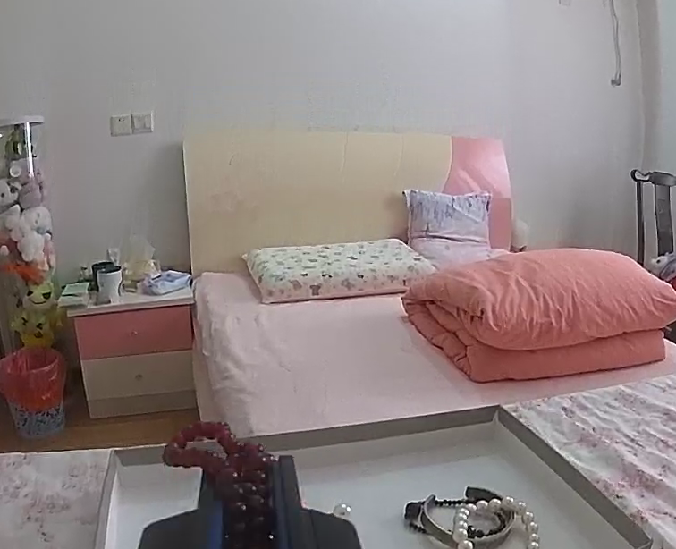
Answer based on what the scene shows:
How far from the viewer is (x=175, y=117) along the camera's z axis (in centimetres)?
212.4

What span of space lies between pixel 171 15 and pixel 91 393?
5.135 ft

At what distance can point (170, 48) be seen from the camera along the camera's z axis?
2.059m

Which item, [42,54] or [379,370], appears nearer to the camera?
[379,370]

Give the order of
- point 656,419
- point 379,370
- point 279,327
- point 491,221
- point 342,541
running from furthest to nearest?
point 491,221 > point 279,327 > point 379,370 > point 656,419 > point 342,541

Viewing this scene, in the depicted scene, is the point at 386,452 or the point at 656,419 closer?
the point at 386,452

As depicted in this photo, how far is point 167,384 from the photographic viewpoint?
1949mm

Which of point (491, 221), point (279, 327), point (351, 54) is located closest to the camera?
point (279, 327)

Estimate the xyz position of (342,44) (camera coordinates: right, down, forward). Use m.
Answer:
(0.050, -1.013, 2.277)

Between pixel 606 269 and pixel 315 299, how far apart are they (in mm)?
959

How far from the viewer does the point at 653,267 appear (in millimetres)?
2242

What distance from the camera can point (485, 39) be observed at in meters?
2.479

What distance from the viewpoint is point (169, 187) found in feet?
7.120

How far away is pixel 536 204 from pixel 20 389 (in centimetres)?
252.7

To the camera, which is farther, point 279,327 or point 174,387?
point 174,387

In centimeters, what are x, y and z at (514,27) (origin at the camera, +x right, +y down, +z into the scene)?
(93.3, -126.6, 251.4)

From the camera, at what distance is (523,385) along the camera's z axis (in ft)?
4.187

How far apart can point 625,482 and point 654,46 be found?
128.49 inches

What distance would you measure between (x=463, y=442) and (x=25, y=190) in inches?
75.24

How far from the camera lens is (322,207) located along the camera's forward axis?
2299 millimetres

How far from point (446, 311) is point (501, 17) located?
179.1cm

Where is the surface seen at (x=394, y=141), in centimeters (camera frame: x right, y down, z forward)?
(25.8, -58.3, 236.6)

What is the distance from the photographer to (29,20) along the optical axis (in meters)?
1.839
